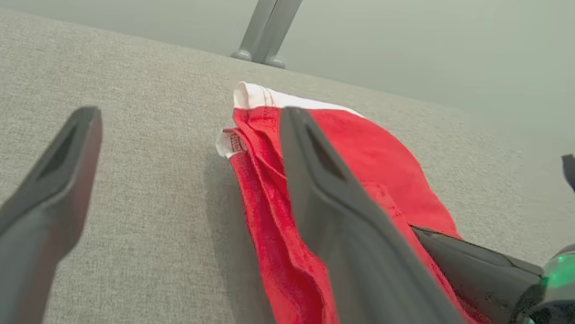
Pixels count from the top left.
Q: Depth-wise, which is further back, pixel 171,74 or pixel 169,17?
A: pixel 169,17
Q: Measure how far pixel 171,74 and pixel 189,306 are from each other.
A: 0.224 metres
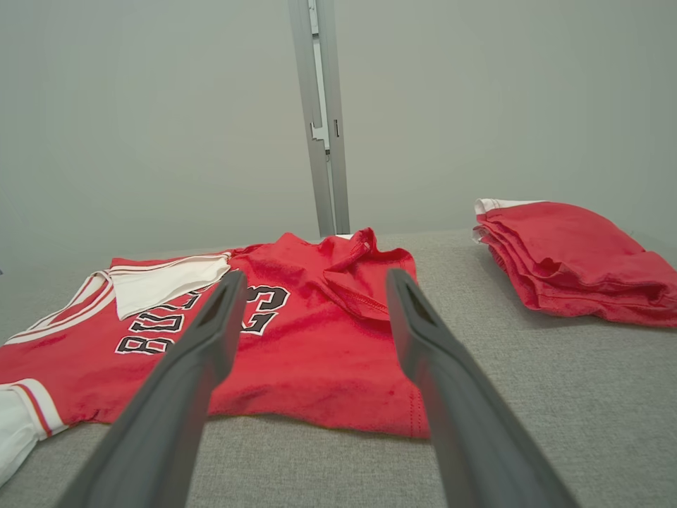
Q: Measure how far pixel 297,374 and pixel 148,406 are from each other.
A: 0.204 metres
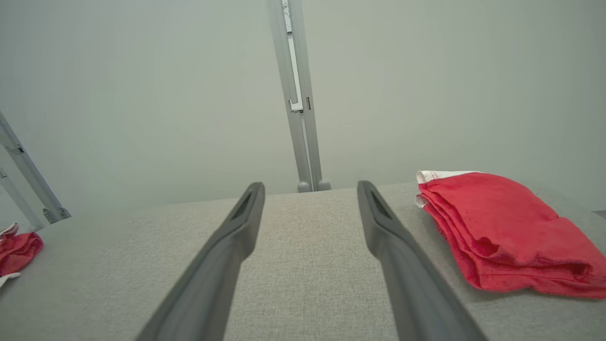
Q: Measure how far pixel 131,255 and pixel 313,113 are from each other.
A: 0.519 metres
